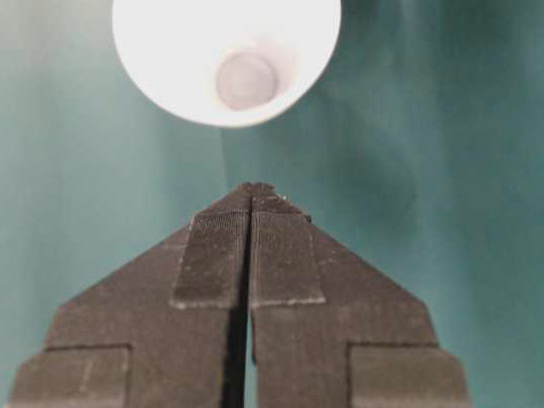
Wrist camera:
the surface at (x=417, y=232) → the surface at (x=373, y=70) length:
0.08 m
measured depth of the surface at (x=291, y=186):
0.29 m
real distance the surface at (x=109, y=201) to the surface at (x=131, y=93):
0.05 m
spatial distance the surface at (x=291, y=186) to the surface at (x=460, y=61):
0.09 m
